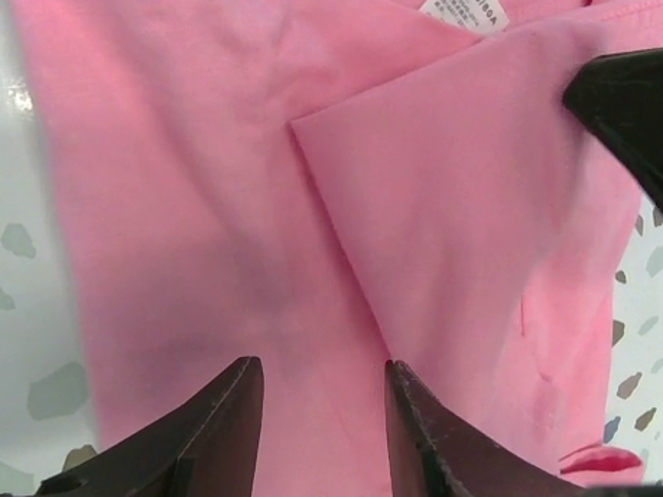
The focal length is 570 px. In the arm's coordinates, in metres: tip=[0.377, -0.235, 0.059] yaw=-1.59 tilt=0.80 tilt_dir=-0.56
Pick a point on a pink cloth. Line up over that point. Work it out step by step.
Pink cloth: at (200, 185)
Going straight down, the gripper lands at: (262, 328)
Error right in the image ≈ -0.021 m
Error up in the image ≈ 0.048 m
Image right, in the arm's axes = (cos(yaw), sin(yaw)) = (cos(-1.59), sin(-1.59)) = (-0.019, -1.000)
Image up, in the arm's axes = (-sin(yaw), cos(yaw)) = (1.000, -0.019)
Move = error right × image right + error up × image up = -0.021 × (-0.019, -1.000) + 0.048 × (1.000, -0.019) = (0.048, 0.020) m
Target = tip + move = (0.377, -0.235) + (0.048, 0.020) = (0.425, -0.215) m
Length of the move = √(0.048² + 0.020²) = 0.052 m
Already lined up (within 0.02 m)? 0.052 ≥ 0.02, so no
